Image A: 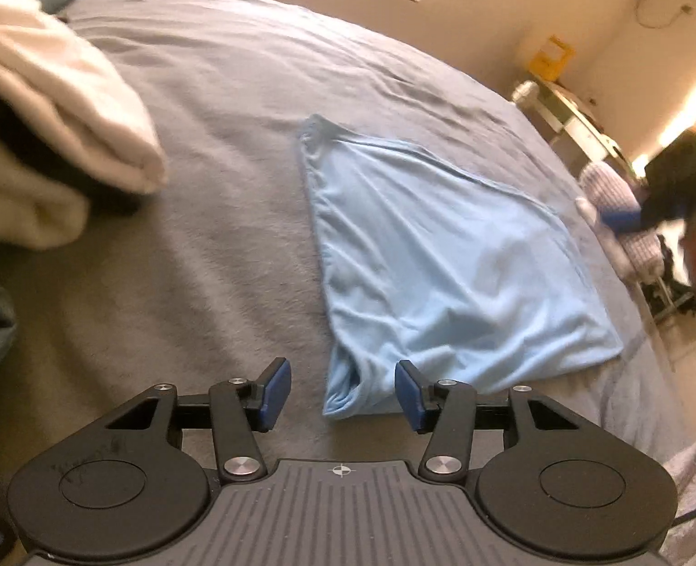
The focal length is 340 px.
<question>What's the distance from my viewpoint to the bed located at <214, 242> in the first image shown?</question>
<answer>The bed located at <214, 242> in the first image shown sits 217 millimeters from the camera.</answer>
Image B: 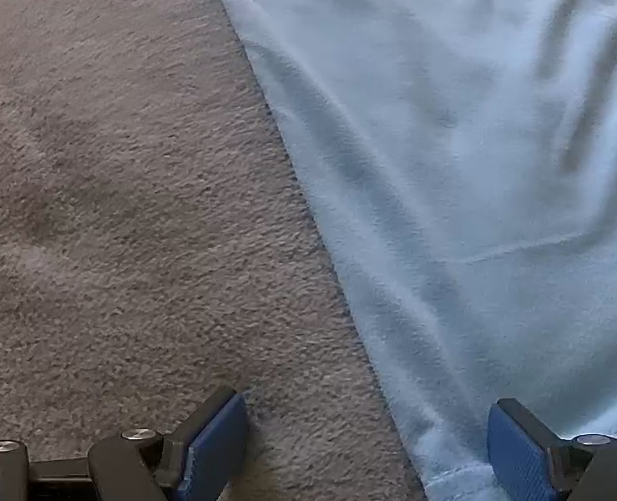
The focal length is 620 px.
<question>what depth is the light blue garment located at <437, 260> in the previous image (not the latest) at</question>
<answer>The distance from the camera to the light blue garment located at <437, 260> in the previous image (not the latest) comes out to 292 millimeters.</answer>
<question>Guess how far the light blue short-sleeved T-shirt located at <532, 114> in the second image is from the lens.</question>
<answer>As far as I can tell, the light blue short-sleeved T-shirt located at <532, 114> in the second image is 224 millimeters from the camera.</answer>
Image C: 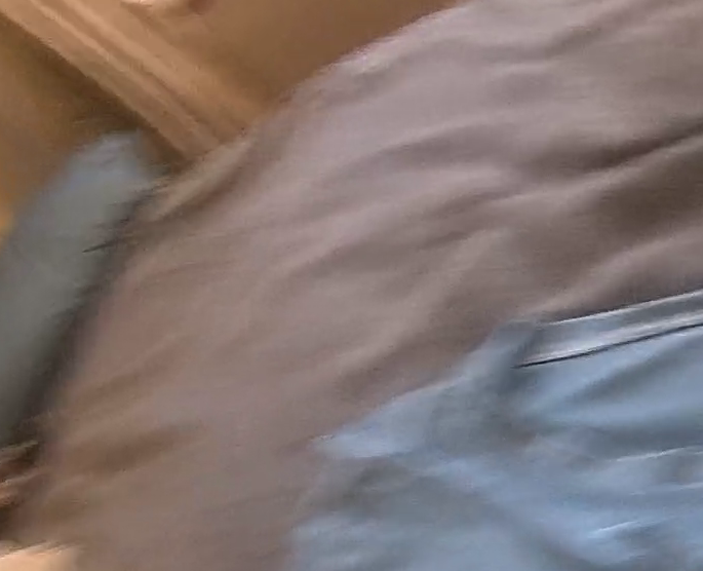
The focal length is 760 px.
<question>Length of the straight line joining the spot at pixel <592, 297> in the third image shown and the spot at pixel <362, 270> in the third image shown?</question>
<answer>Taking depth into account, the spot at pixel <592, 297> in the third image shown and the spot at pixel <362, 270> in the third image shown are 191 millimeters apart.</answer>
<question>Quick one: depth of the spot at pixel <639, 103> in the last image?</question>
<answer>As far as I can tell, the spot at pixel <639, 103> in the last image is 409 millimeters from the camera.</answer>
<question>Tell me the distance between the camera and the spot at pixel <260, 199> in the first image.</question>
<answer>From where the picture was taken, the spot at pixel <260, 199> in the first image is about 255 millimeters away.</answer>
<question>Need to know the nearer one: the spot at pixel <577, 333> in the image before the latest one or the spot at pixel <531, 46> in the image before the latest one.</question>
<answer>Between the spot at pixel <531, 46> in the image before the latest one and the spot at pixel <577, 333> in the image before the latest one, the nearer to the camera turns out to be the spot at pixel <577, 333> in the image before the latest one.</answer>
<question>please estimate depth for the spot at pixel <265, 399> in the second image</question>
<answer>The distance between the lens and the spot at pixel <265, 399> in the second image is 165 millimeters.</answer>
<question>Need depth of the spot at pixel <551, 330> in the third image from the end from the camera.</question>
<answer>In camera coordinates, the spot at pixel <551, 330> in the third image from the end has a depth of 332 millimeters.</answer>
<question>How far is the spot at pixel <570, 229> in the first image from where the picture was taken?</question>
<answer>The spot at pixel <570, 229> in the first image has a depth from the camera of 559 millimeters.</answer>
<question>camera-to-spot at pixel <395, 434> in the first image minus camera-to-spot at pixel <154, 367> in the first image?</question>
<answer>With the spot at pixel <154, 367> in the first image set to zero depth, the spot at pixel <395, 434> in the first image sits at 41 millimeters.</answer>
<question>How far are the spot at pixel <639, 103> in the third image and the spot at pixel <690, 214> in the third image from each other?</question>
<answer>A straight line from the spot at pixel <639, 103> in the third image to the spot at pixel <690, 214> in the third image would be 113 millimeters long.</answer>
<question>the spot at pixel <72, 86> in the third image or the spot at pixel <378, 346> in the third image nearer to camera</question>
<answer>From the camera's viewpoint, the closer of the spot at pixel <72, 86> in the third image and the spot at pixel <378, 346> in the third image is the spot at pixel <378, 346> in the third image.</answer>
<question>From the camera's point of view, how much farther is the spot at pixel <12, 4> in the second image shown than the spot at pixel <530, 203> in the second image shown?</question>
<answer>The depth offset of the spot at pixel <12, 4> in the second image shown relative to the spot at pixel <530, 203> in the second image shown is 32 millimeters.</answer>
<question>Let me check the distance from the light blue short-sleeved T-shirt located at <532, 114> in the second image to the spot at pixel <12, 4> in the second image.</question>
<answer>The 3D distance between the light blue short-sleeved T-shirt located at <532, 114> in the second image and the spot at pixel <12, 4> in the second image comes to 219 millimeters.</answer>
